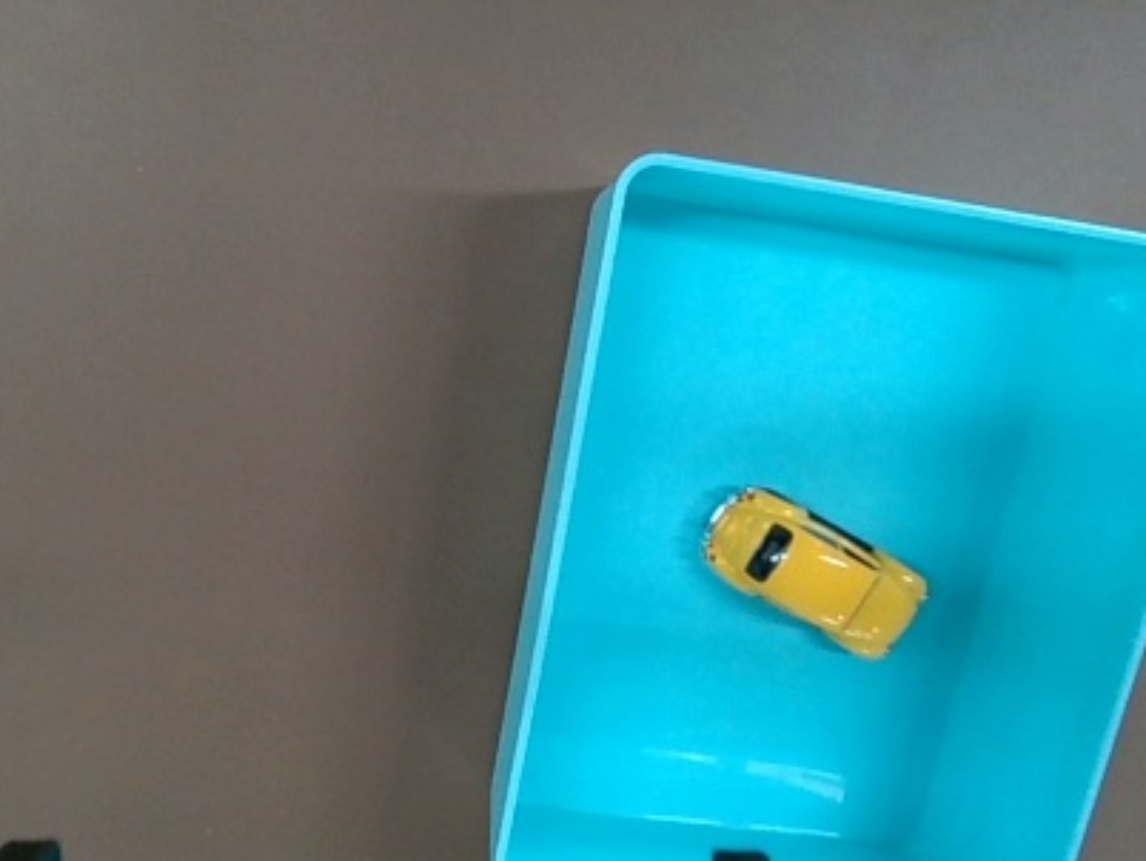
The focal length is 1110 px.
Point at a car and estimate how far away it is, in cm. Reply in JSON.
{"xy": [813, 568], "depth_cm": 48.4}
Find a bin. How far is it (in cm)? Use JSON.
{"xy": [1036, 722], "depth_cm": 46.9}
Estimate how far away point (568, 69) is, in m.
0.464
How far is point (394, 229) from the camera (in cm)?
47.5
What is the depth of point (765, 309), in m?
0.491
